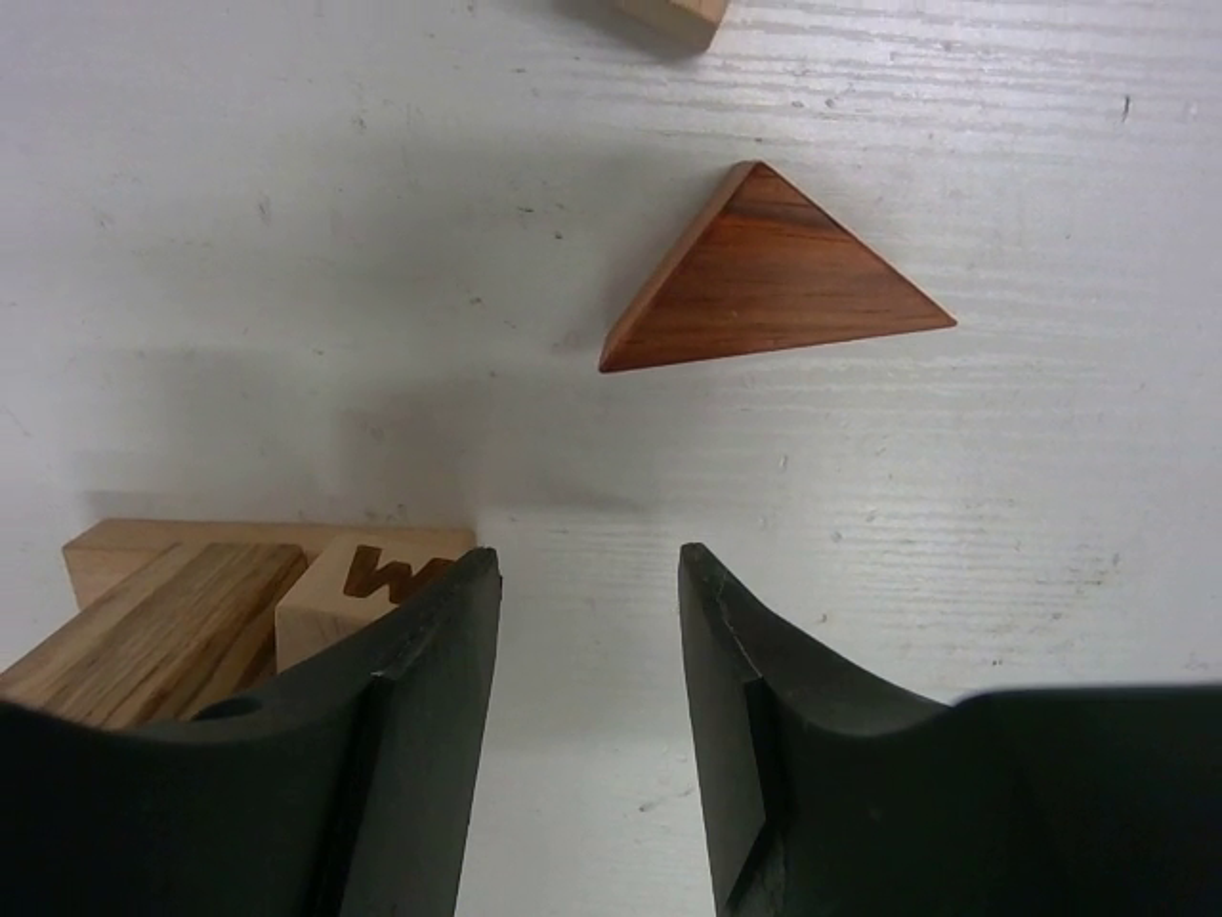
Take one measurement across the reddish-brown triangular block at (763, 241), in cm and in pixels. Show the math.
Physical span ~ 2.9 cm
Edge pixels: (753, 163), (778, 351)
Span in the image = sqrt((778 - 753)**2 + (351 - 163)**2) = 190 px
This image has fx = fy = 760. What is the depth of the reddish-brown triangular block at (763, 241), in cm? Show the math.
Depth = focal length * physical span / span in the image = 760 * 2.9 / 190 = 11.6 cm
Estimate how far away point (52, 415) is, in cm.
16.4
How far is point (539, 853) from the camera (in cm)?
20.6
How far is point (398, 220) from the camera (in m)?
0.14
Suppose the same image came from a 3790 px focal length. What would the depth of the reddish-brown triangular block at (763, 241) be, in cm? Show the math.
Depth = focal length * physical span / span in the image = 3790 * 2.9 / 190 = 57.8 cm
